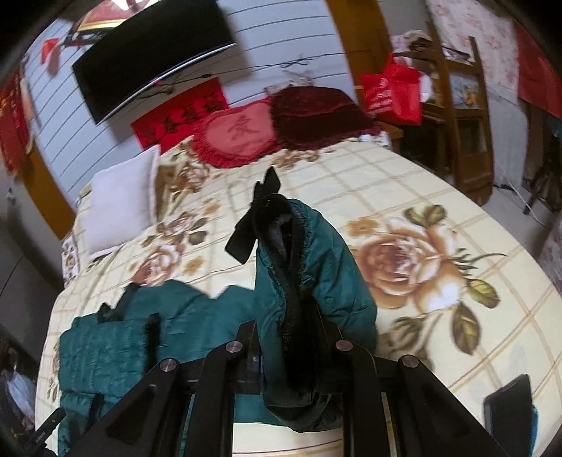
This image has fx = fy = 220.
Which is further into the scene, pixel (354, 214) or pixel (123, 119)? Pixel (123, 119)
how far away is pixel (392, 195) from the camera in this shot 378 millimeters
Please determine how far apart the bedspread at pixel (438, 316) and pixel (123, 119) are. 1323 millimeters
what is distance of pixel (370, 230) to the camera 333 millimeters
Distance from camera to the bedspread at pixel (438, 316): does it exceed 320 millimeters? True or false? False
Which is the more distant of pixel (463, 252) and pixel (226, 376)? Pixel (463, 252)
